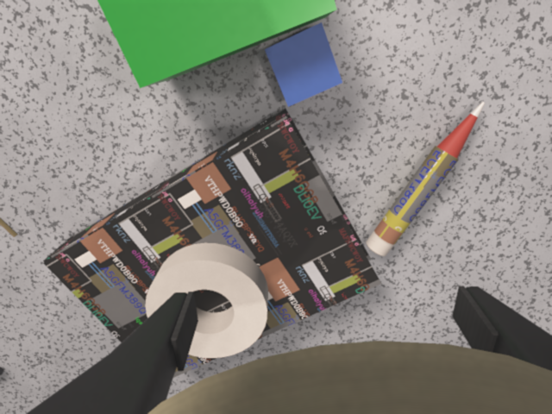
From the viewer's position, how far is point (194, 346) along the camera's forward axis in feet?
0.722

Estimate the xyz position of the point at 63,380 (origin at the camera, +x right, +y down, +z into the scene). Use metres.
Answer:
(-0.175, 0.143, 0.301)

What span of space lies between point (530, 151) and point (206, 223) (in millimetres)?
197

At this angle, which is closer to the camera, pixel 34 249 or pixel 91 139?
pixel 91 139

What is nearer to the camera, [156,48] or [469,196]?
[156,48]

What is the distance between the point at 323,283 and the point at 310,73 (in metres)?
0.121

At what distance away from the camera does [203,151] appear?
22.2 cm

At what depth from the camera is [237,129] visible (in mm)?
216

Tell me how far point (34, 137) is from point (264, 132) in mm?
144

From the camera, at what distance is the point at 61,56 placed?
0.201 m

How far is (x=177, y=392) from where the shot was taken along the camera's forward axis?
11.97 inches

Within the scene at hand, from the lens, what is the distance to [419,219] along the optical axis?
23.8 cm

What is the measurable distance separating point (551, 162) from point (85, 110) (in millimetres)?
280

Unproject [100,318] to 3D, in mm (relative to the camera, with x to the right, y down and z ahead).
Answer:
(-114, 73, 237)

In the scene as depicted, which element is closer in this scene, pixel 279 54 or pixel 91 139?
pixel 279 54

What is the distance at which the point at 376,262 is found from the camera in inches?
9.89

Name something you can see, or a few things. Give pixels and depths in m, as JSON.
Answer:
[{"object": "marker", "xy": [421, 186], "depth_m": 0.213}, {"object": "book", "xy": [234, 210], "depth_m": 0.205}, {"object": "cube", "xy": [304, 65], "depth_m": 0.174}]

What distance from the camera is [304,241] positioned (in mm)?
212
